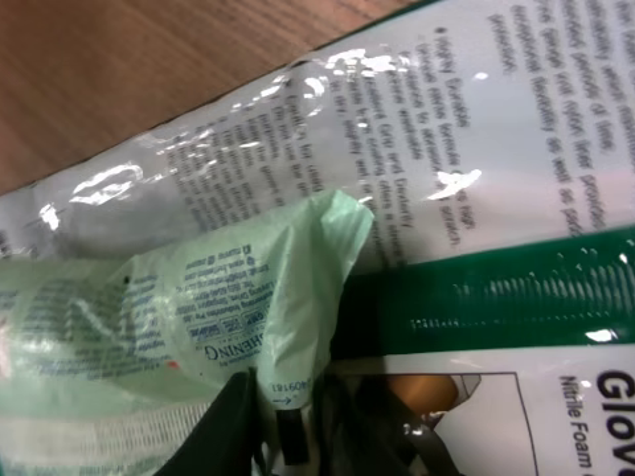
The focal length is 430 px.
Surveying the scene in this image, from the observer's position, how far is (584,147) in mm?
79

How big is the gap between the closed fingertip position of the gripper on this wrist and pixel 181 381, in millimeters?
25

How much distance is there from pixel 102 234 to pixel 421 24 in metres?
0.101

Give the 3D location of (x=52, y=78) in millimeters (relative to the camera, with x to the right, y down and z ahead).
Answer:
(-98, -59, 150)

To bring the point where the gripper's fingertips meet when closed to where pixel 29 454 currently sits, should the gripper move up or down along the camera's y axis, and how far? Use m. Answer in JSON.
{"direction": "down", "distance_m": 0.027}

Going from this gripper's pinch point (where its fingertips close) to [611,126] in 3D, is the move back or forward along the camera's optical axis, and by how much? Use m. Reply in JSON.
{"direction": "back", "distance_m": 0.017}

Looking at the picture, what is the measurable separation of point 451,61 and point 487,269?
0.135 feet

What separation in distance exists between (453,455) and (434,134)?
0.068 m

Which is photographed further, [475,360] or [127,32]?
[127,32]

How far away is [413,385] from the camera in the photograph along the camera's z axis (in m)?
0.096

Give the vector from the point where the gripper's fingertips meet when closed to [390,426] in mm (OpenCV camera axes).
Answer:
(23, 8, 3)

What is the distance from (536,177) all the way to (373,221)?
0.032 meters

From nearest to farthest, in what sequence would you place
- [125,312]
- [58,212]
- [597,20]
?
[597,20]
[125,312]
[58,212]

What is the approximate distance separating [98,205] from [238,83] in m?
0.054

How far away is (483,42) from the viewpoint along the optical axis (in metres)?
0.082

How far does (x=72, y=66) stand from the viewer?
0.145 meters

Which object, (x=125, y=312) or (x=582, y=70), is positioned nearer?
(x=582, y=70)

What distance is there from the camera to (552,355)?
8.6cm

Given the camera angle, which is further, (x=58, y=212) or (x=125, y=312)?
(x=58, y=212)

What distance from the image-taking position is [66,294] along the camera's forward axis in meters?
0.107

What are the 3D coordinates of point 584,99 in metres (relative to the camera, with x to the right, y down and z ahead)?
(0.047, -0.024, 0.078)

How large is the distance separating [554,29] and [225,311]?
0.080 metres

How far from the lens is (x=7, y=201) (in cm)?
13.2

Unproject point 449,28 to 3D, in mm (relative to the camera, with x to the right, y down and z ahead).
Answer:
(25, -40, 83)

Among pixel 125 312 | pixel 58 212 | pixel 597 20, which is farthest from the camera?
pixel 58 212

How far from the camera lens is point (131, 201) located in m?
0.117

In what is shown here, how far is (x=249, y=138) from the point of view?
3.94 inches
